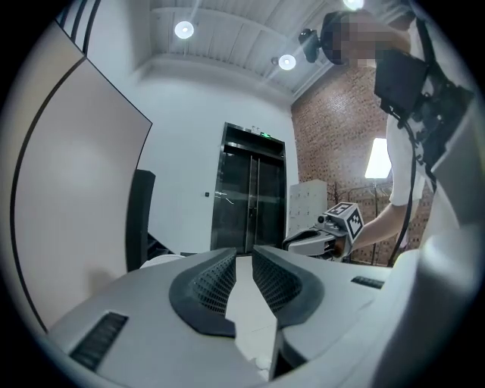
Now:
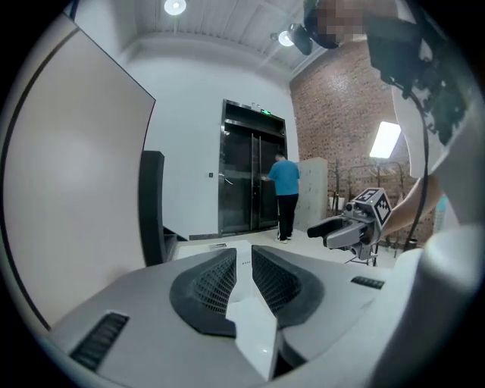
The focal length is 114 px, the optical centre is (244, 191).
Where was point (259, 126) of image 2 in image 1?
[258, 149]
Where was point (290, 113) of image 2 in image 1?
[291, 136]
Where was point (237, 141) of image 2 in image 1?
[236, 162]
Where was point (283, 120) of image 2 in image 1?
[282, 143]
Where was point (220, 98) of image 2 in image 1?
[221, 121]
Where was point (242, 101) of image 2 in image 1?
[242, 125]
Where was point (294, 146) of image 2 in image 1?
[293, 168]
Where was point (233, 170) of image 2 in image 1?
[230, 190]
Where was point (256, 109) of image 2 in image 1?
[256, 132]
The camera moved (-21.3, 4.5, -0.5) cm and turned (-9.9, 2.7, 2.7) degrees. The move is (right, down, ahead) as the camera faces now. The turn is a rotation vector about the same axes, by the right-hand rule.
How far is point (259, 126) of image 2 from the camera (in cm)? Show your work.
In image 1: (258, 149)
Lens distortion: too large to triangulate
Depth ≈ 282.2 cm
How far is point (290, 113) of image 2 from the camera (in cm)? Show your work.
In image 1: (291, 136)
Lens distortion: too large to triangulate
Depth ≈ 320.8 cm
